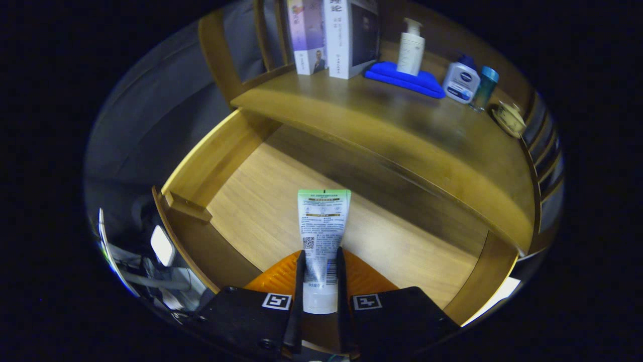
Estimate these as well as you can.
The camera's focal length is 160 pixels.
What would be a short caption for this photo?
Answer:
Gripper holding a tube over a drawer
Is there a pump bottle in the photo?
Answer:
Yes, a white one
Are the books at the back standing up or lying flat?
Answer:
Standing up
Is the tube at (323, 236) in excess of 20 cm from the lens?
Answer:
no
